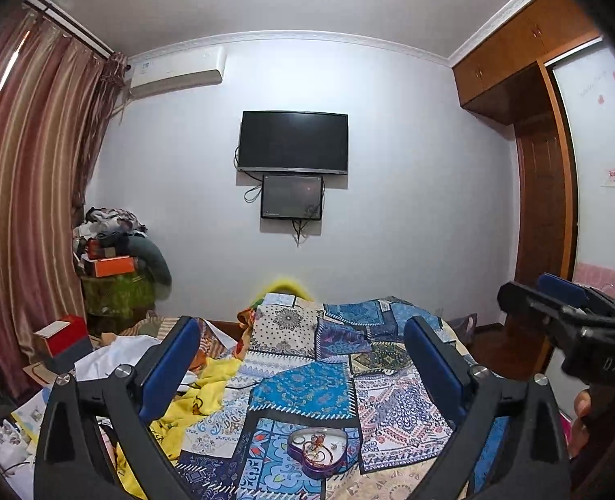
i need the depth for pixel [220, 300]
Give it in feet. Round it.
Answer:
around 6 ft
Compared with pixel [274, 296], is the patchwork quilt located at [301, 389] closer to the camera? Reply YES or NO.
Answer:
YES
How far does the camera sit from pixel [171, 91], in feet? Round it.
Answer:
around 5 ft
